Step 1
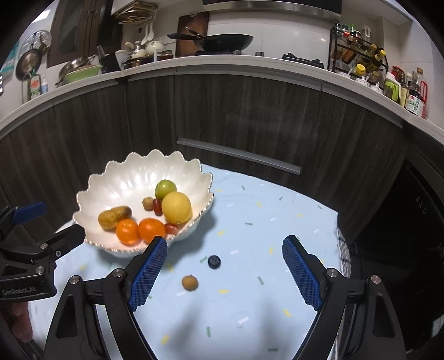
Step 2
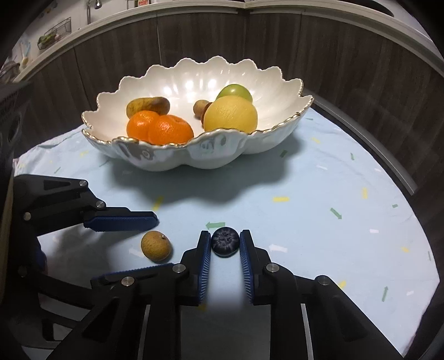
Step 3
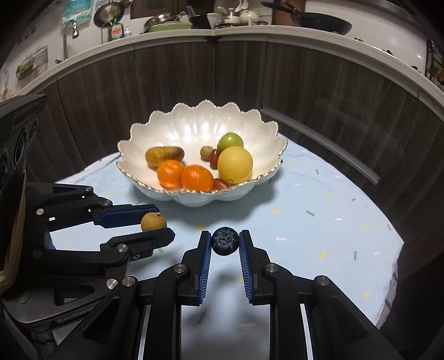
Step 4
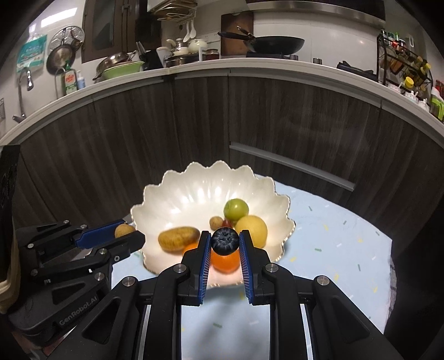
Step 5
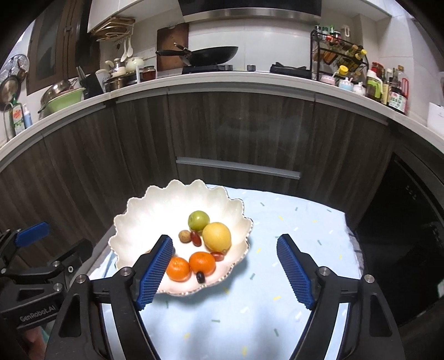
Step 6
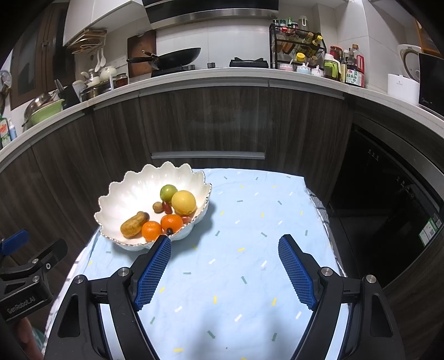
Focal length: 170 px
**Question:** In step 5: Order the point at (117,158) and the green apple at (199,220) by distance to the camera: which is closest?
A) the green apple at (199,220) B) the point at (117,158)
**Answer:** A

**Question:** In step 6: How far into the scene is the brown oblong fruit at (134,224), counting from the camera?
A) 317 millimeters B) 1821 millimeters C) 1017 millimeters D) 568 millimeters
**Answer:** A

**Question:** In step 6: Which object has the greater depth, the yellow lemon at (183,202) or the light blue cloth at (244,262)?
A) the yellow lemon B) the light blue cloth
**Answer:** A

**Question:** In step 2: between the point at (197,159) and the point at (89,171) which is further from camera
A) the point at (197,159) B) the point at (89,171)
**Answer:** B

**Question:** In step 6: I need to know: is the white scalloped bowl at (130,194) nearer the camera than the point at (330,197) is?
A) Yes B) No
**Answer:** A

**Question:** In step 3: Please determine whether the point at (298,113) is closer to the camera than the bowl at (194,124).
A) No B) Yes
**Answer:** A

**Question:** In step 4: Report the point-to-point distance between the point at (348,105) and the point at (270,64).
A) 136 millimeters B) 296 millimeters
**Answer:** B

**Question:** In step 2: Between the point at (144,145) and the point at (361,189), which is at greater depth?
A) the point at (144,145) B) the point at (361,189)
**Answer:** B

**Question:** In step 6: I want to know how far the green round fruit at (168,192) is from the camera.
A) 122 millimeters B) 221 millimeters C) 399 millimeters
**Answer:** C

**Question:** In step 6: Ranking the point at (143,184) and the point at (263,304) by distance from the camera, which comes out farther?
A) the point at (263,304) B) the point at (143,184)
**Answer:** B

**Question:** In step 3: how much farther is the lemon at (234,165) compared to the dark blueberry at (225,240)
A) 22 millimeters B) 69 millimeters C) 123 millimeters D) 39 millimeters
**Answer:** C

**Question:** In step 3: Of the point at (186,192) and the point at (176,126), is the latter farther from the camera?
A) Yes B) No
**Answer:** A

